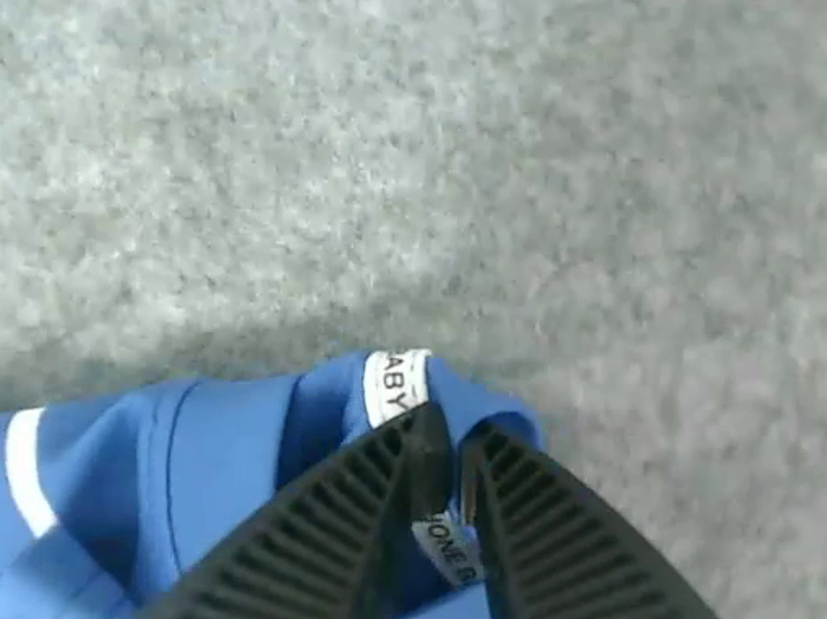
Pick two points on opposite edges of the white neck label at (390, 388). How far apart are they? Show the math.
Actual size ≈ 1.2 cm
Edges: (364, 388), (427, 388)
Size in the image = 427 - 364 = 63 px
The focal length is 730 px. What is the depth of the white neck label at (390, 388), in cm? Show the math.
Depth = focal length · actual size / size in the image = 730 · 1.2 / 63 = 13.9 cm
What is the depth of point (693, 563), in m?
0.157
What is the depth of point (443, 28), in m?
0.133
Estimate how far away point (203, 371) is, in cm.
14.6
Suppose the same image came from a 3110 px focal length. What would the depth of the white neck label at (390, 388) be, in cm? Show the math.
Depth = focal length · actual size / size in the image = 3110 · 1.2 / 63 = 59.2 cm
